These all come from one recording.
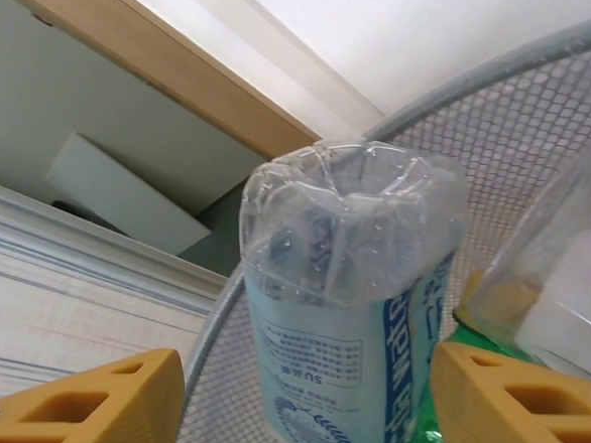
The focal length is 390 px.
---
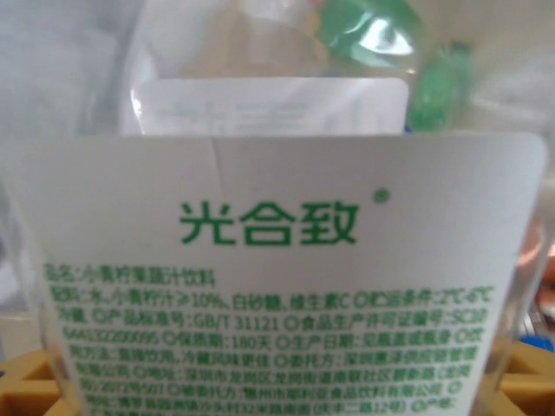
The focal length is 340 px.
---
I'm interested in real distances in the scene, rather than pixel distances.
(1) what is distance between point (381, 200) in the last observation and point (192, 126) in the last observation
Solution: approximately 12.0 centimeters
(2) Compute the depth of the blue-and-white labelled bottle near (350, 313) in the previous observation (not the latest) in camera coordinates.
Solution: approximately 9.4 centimeters
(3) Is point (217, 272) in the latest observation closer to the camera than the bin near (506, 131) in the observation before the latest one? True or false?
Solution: true
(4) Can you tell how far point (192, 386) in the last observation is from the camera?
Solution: approximately 5.2 centimeters
